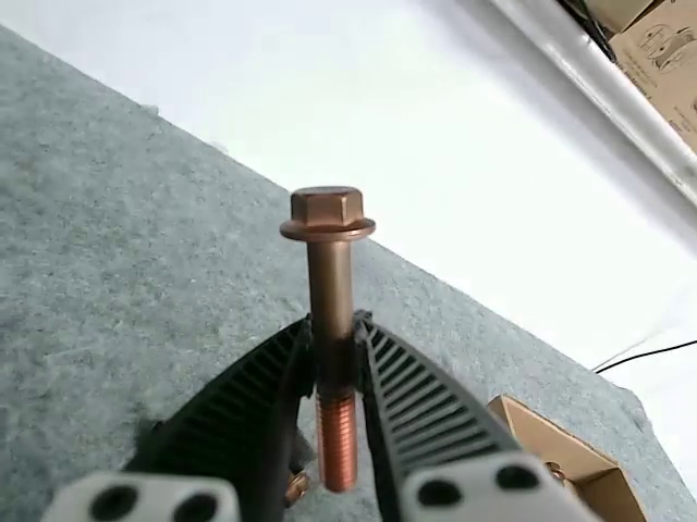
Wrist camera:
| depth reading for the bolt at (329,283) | 11.5 cm |
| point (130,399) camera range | 23.4 cm |
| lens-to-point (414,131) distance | 45.8 cm |
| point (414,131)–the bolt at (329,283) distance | 37.1 cm |
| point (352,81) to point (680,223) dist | 41.9 cm |
